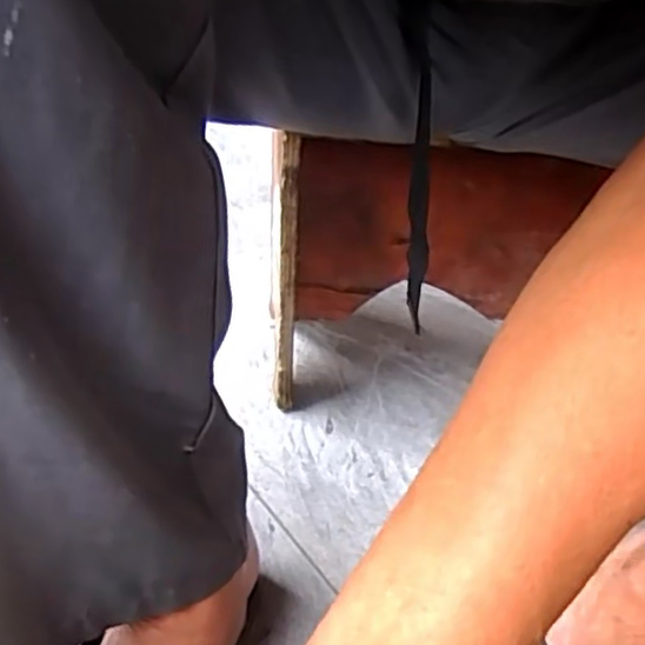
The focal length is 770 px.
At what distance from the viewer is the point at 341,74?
392 mm

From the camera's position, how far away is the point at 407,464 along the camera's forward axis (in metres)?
0.610

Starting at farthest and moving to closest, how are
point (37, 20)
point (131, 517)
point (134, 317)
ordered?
point (131, 517), point (134, 317), point (37, 20)

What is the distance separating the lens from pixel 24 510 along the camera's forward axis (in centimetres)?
30.5

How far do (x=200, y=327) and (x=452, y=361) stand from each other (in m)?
0.462

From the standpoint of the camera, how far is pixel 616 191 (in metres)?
0.278

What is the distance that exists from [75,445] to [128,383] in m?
0.034

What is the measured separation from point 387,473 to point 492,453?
0.368m

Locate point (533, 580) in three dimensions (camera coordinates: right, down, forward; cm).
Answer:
(6.4, 7.8, 22.1)

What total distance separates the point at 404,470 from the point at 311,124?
0.294 metres

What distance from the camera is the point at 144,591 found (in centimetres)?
36.0

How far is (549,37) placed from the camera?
0.398 metres

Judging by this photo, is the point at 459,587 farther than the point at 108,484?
No

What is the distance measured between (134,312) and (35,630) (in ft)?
0.521

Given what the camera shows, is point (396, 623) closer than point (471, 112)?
Yes

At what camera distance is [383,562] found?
0.243 metres

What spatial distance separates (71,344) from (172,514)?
10.4 centimetres

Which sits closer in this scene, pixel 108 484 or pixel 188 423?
pixel 108 484

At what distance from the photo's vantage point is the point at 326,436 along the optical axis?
0.640 m

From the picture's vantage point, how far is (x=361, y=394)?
684mm

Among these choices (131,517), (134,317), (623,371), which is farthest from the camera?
(131,517)

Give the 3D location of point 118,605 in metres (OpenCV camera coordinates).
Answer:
(-0.097, 0.135, 0.358)

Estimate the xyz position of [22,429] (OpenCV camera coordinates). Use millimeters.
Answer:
(-106, 39, 275)
